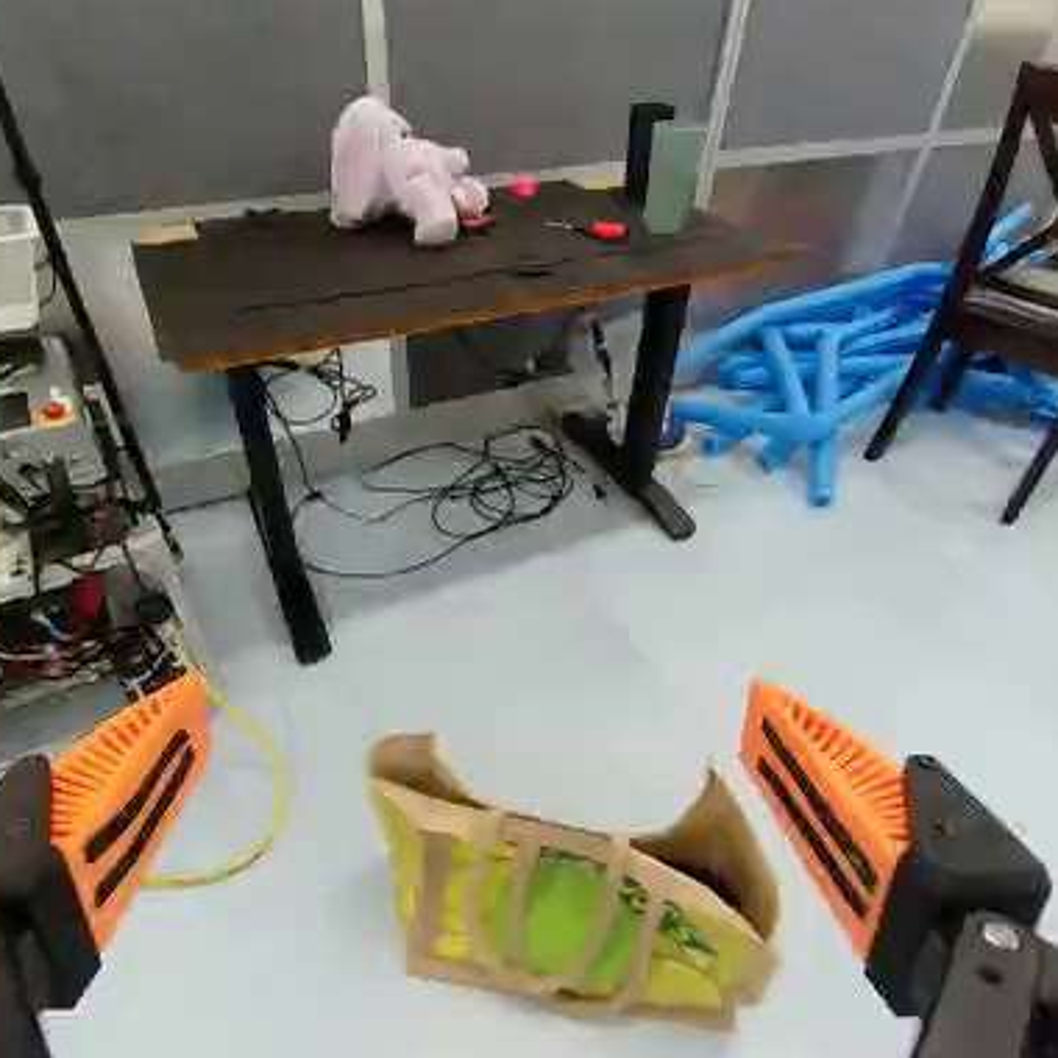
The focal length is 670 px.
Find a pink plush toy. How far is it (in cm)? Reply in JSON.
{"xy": [393, 174], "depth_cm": 104.2}
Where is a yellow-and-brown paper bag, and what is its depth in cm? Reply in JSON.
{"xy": [513, 920], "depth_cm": 78.9}
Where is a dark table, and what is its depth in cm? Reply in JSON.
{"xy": [243, 296], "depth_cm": 92.2}
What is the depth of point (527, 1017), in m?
0.849
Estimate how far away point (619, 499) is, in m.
1.686
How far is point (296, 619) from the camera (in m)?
1.308
